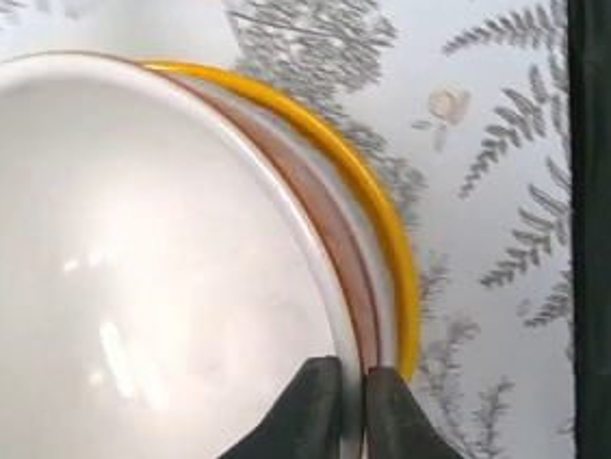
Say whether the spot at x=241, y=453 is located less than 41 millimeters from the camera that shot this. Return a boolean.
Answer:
false
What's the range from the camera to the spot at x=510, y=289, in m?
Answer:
around 0.262 meters
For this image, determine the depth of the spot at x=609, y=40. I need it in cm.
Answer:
around 25.5 centimeters
